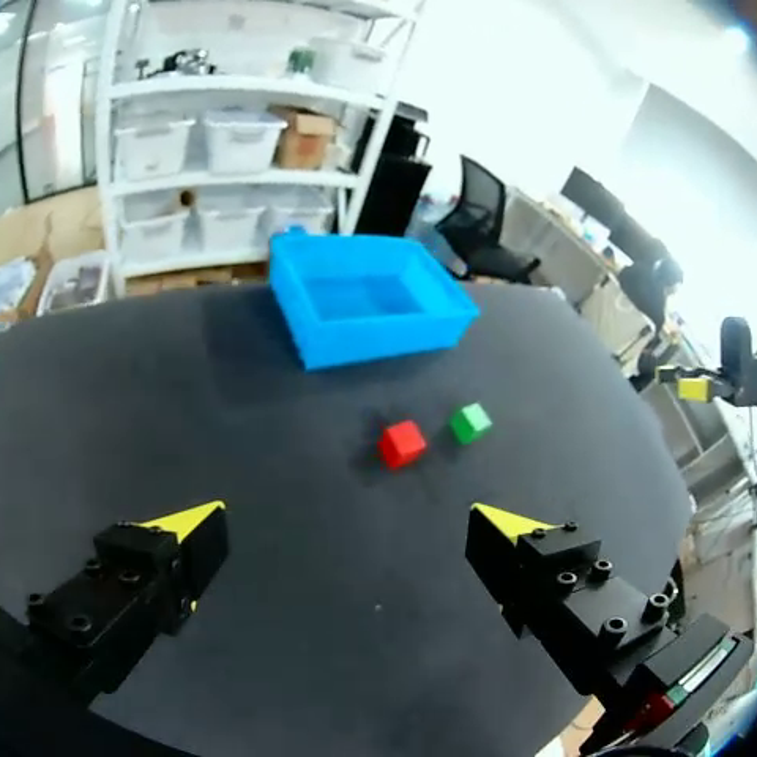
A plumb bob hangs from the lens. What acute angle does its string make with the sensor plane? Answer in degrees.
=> 46°.
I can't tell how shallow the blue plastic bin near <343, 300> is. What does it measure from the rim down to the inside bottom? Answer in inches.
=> 2.6in.
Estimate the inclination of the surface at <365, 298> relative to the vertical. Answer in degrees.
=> 88°.
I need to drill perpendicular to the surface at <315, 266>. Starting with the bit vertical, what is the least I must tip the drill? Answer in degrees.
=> 85°.
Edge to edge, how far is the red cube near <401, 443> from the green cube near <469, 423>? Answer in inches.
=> 2.4in.
